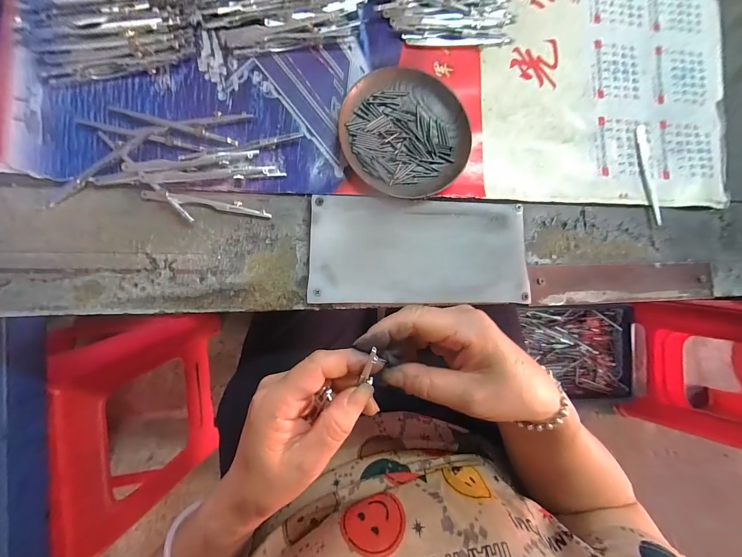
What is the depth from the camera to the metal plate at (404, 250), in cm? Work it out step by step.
Edges: (308, 250), (524, 255)
Actual size across the view ≈ 19.3 cm
Apparent size = √((524 − 308)² + (255 − 250)²) = 216 px
Focal length ≈ 320 px
Depth = focal length × actual size ÷ apparent size = 320 × 19.3 ÷ 216 = 28.6 cm
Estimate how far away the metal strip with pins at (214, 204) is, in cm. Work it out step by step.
Edges: (142, 198), (272, 217)
Actual size across the view ≈ 11.0 cm
Apparent size = √((272 − 142)² + (217 − 198)²) = 131 px
Depth = focal length × actual size ÷ apparent size = 320 × 11.0 ÷ 131 = 26.9 cm
